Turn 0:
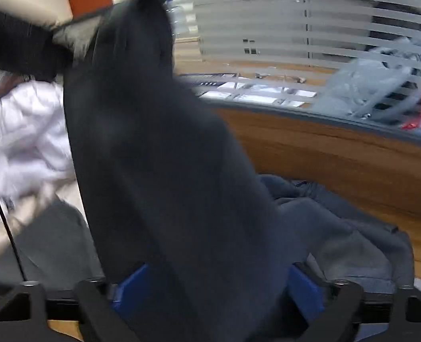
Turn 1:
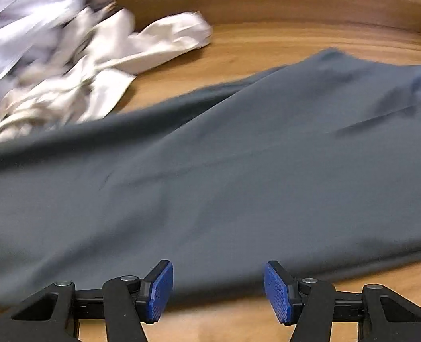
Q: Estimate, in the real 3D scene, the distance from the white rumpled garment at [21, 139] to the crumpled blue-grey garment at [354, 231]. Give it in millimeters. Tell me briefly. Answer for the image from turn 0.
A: 707 millimetres
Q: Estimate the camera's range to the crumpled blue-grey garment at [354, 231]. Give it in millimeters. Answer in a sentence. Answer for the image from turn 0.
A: That's 367 millimetres.
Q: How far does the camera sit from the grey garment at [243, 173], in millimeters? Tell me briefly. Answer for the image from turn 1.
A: Estimated at 278 millimetres.
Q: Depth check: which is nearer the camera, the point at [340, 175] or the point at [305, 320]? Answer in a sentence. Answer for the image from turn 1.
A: The point at [305, 320] sits closer.
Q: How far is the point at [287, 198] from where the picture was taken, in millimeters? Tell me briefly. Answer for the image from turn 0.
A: About 448 millimetres from the camera.
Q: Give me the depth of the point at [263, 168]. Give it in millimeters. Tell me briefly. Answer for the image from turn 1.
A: Approximately 279 millimetres.
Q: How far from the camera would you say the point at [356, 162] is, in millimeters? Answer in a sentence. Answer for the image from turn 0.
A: It's 424 millimetres away.
